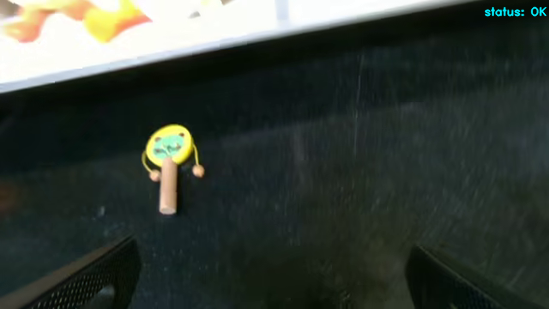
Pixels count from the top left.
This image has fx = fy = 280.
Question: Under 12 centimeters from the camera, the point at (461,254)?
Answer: no

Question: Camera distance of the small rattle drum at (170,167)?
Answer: 28.4 centimeters

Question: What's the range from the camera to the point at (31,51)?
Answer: 27.2 centimeters

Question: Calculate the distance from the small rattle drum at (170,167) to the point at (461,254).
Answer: 27.0 centimeters

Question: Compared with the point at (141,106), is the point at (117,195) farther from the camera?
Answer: no

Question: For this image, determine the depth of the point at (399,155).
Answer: 26.8 centimeters

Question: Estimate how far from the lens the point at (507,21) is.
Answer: 31.9 centimeters

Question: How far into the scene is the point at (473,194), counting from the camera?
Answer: 24.3 centimeters

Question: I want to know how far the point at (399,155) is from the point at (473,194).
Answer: 6.8 centimeters

